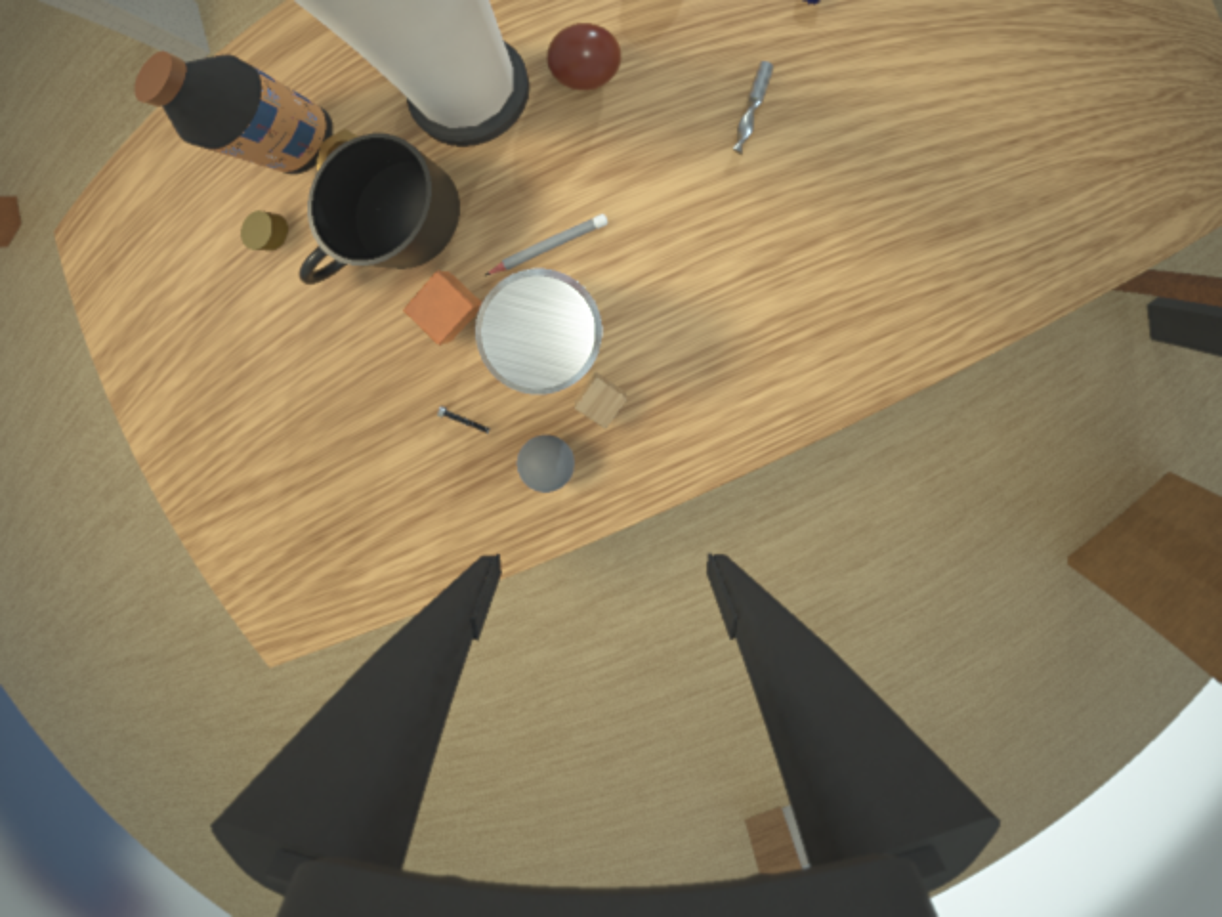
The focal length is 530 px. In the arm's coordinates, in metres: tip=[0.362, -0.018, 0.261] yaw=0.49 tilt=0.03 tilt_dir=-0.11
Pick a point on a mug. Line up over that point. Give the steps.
Mug: pixel (379, 207)
Where the gripper would land: (595, 409)
Gap right in the image ≈ -0.161 m
Gap up in the image ≈ 0.156 m
Image right, in the arm's axes = (cos(yaw), sin(yaw)) = (cos(0.49), sin(0.49)) = (0.882, 0.471)
Image up, in the arm's axes = (-sin(yaw), cos(yaw)) = (-0.471, 0.882)
Move = gap right * image right + gap up * image up = -0.161 * (0.882, 0.471) + 0.156 * (-0.471, 0.882) = (-0.215, 0.062) m
New position = tip + move = (0.362, -0.018) + (-0.215, 0.062) = (0.147, 0.044) m
Length of the move = sqrt((-0.215)^2 + 0.062^2) = 0.224 m
Lined up before the move (within 0.02 m)? 0.224 >= 0.02, so no
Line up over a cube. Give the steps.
Cube: pixel (600, 400)
Where the gripper would land: (595, 409)
Gap right in the image ≈ 0.004 m
Gap up in the image ≈ 0.007 m
Image right, in the arm's axes = (cos(yaw), sin(yaw)) = (cos(0.49), sin(0.49)) = (0.882, 0.471)
Image up, in the arm's axes = (-sin(yaw), cos(yaw)) = (-0.471, 0.882)
Move = gap right * image right + gap up * image up = 0.004 * (0.882, 0.471) + 0.007 * (-0.471, 0.882) = (0.000, 0.008) m
New position = tip + move = (0.362, -0.018) + (0.000, 0.008) = (0.362, -0.010) m
Length of the move = sqrt(0.000^2 + 0.008^2) = 0.008 m
Lined up before the move (within 0.02 m)? 0.008 < 0.02, so yes
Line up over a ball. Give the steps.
Ball: pixel (545, 463)
Where the gripper would land: (595, 409)
Gap right in the image ≈ -0.035 m
Gap up in the image ≈ -0.034 m
Image right, in the arm's axes = (cos(yaw), sin(yaw)) = (cos(0.49), sin(0.49)) = (0.882, 0.471)
Image up, in the arm's axes = (-sin(yaw), cos(yaw)) = (-0.471, 0.882)
Move = gap right * image right + gap up * image up = -0.035 * (0.882, 0.471) + (-0.034) * (-0.471, 0.882) = (-0.015, -0.046) m
New position = tip + move = (0.362, -0.018) + (-0.015, -0.046) = (0.347, -0.064) m
Length of the move = sqrt((-0.015)^2 + (-0.046)^2) = 0.048 m
Lined up before the move (within 0.02 m)? 0.048 >= 0.02, so no
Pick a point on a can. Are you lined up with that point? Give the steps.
Can: pixel (539, 331)
Where the gripper would land: (595, 409)
Gap right in the image ≈ -0.029 m
Gap up in the image ≈ 0.063 m
Image right, in the arm's axes = (cos(yaw), sin(yaw)) = (cos(0.49), sin(0.49)) = (0.882, 0.471)
Image up, in the arm's axes = (-sin(yaw), cos(yaw)) = (-0.471, 0.882)
Move = gap right * image right + gap up * image up = -0.029 * (0.882, 0.471) + 0.063 * (-0.471, 0.882) = (-0.055, 0.042) m
New position = tip + move = (0.362, -0.018) + (-0.055, 0.042) = (0.307, 0.024) m
Length of the move = sqrt((-0.055)^2 + 0.042^2) = 0.069 m
Lined up (within 0.02 m)? 0.069 >= 0.02, so no
